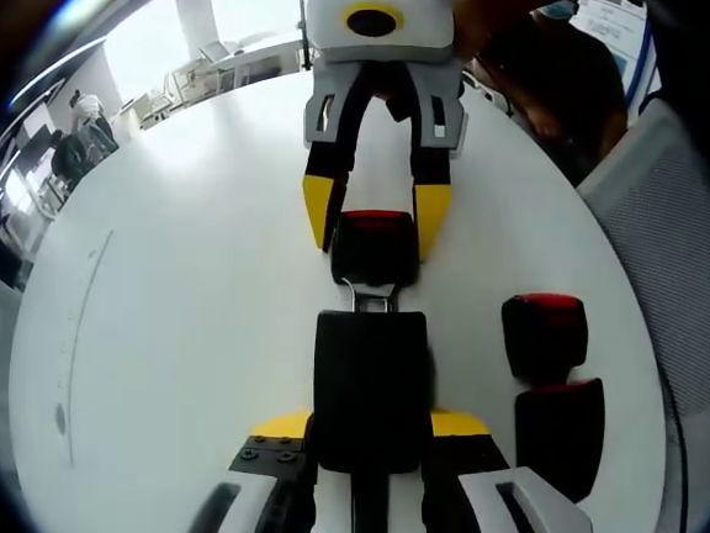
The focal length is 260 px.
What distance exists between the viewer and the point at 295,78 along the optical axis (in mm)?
428

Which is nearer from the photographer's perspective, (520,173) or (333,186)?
(333,186)

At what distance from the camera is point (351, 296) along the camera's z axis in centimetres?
15.4

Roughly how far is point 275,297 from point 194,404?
0.290 feet

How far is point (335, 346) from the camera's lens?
0.340ft

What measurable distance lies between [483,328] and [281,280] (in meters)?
0.129

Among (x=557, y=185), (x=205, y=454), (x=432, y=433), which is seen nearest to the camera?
(x=432, y=433)

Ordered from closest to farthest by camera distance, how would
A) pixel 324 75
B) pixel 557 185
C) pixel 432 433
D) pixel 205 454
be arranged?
pixel 432 433
pixel 205 454
pixel 324 75
pixel 557 185

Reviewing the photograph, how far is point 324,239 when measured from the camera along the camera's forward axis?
16.6 cm

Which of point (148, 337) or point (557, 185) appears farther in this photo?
point (557, 185)

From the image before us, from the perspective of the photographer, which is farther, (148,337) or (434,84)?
(148,337)

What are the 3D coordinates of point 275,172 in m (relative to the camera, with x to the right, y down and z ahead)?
(-0.076, -0.091, 0.230)

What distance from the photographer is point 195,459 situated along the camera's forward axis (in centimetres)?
10.2

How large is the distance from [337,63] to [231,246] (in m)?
0.150

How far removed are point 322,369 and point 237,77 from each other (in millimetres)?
1936

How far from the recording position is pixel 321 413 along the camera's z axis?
0.092 metres

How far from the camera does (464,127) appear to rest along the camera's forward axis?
131mm

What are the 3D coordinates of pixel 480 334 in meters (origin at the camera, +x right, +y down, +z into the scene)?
(0.073, 0.039, 0.136)

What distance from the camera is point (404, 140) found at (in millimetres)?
247

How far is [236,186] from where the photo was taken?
0.738 ft

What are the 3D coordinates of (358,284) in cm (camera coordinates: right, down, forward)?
(0.2, 1.0, 14.8)

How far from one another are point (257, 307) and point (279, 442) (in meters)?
0.096

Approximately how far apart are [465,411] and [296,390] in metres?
0.092
